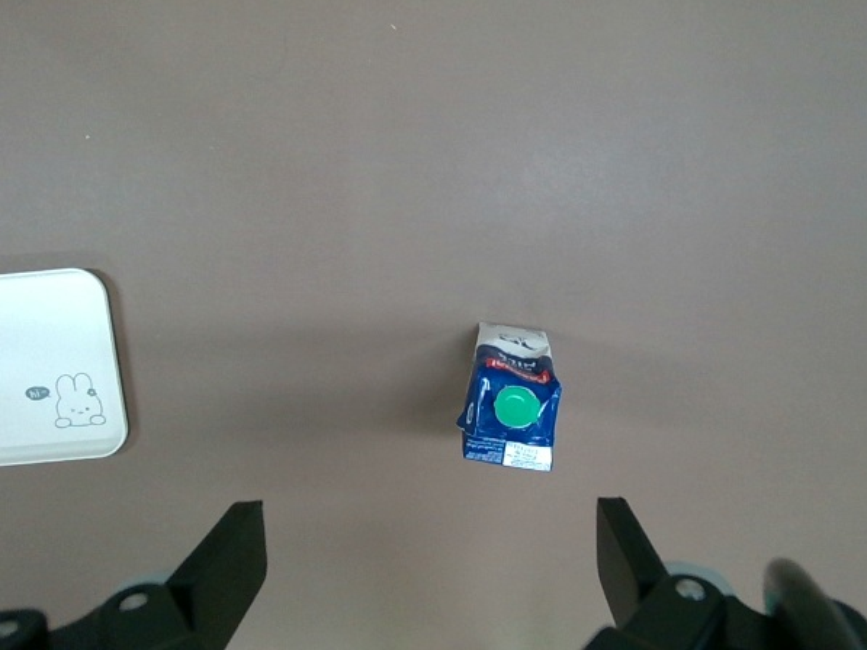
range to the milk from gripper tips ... 11 inches
